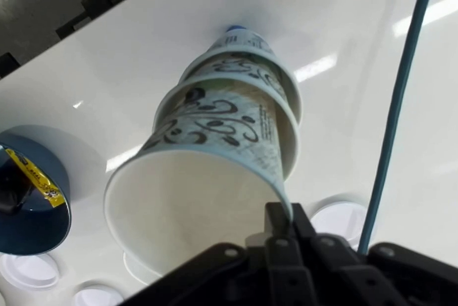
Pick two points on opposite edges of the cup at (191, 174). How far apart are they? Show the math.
True span ≈ 9.0 cm
Opposite edges: (104, 207), (278, 142)
Apparent span = √((278 − 104)² + (207 − 142)²) = 186 px
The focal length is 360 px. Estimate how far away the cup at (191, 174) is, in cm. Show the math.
Distance = focal length × true span / apparent span = 360 × 9.0 / 186 = 17.4 cm
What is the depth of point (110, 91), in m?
0.424
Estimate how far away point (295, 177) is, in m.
0.473
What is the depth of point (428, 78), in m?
0.395
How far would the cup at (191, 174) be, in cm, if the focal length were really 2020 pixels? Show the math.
Distance = focal length × true span / apparent span = 2020 × 9.0 / 186 = 97.7 cm
